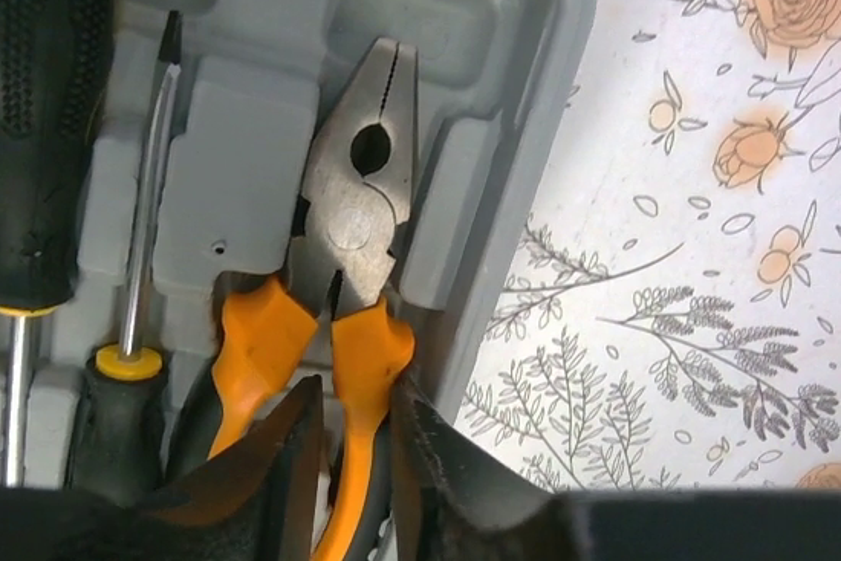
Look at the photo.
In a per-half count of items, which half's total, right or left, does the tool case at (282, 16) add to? Left.
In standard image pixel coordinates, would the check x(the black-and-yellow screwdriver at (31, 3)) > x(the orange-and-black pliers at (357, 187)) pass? No.
